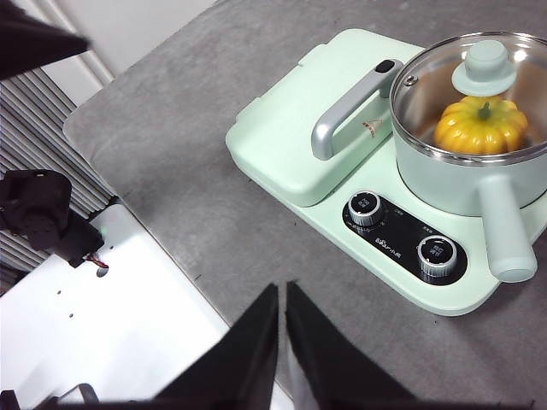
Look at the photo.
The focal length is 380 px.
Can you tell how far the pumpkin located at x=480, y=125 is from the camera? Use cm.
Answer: approximately 36.2 centimeters
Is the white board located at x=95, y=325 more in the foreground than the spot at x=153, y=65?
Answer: yep
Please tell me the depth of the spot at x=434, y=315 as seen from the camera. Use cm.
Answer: approximately 38.7 centimeters
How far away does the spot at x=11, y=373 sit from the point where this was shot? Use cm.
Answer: approximately 49.7 centimeters
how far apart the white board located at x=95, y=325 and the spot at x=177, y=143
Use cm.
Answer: approximately 31.1 centimeters
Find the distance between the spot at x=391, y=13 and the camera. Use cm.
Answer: approximately 68.4 centimeters
